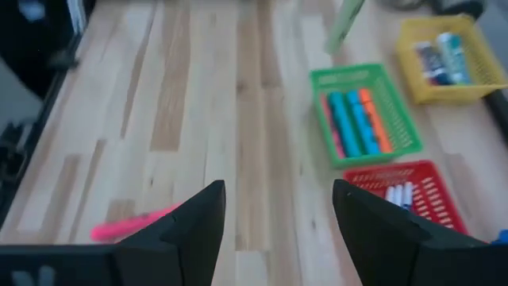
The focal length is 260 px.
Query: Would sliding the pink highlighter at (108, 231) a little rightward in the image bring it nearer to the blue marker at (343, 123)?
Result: yes
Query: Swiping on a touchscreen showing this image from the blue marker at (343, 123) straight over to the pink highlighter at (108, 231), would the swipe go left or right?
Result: left
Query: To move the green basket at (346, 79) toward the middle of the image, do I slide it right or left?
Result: left
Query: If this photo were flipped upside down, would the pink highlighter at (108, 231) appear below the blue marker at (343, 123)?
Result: no
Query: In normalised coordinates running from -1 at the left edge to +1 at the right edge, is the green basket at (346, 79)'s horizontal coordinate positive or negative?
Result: positive
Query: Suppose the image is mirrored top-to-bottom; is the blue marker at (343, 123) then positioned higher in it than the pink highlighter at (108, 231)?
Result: no
